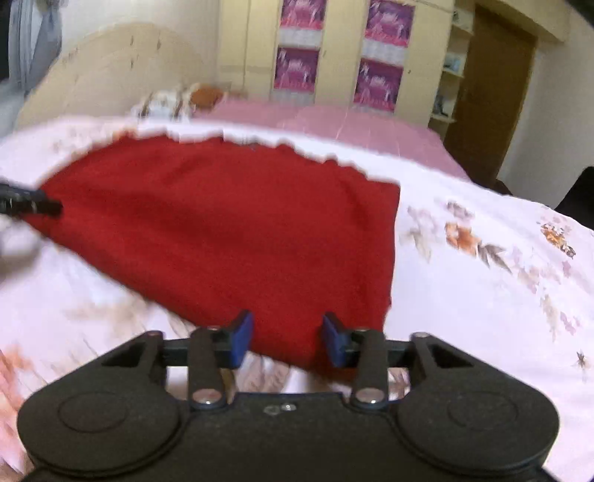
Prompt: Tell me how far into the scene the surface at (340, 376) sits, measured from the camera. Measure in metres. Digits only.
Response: 0.124

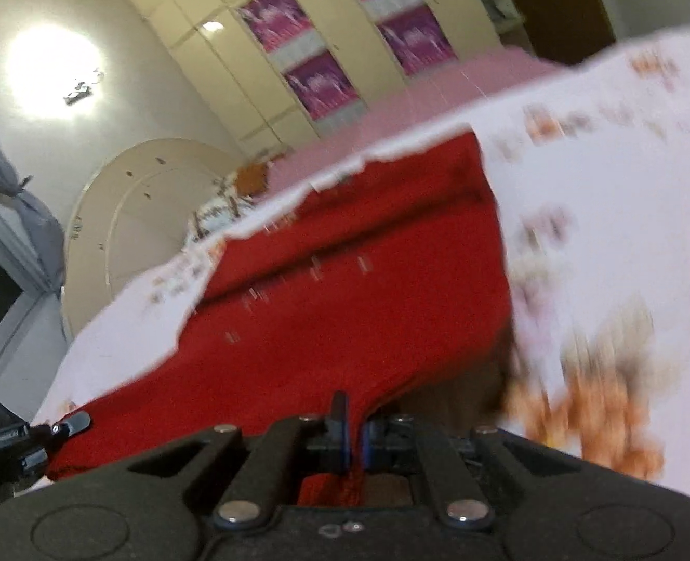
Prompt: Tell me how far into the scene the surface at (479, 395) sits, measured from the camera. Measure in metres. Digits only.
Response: 0.212

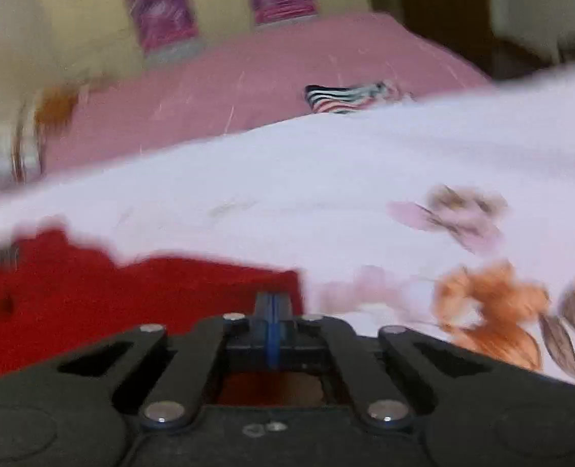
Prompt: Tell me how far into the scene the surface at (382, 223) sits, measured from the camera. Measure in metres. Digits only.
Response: 0.193

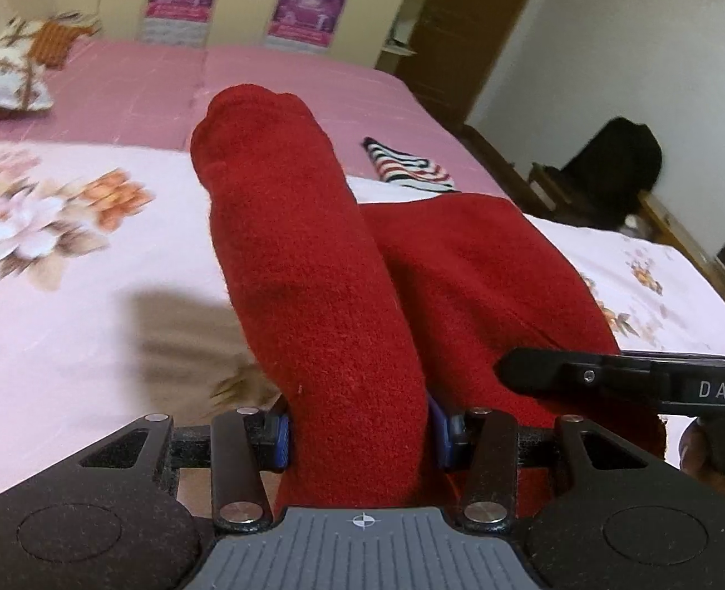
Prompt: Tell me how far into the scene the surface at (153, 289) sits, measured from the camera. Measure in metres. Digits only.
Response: 0.295

